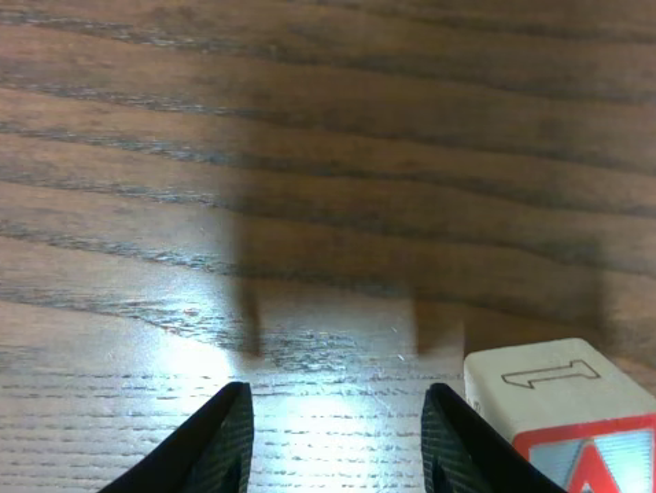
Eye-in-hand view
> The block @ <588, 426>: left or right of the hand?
Right
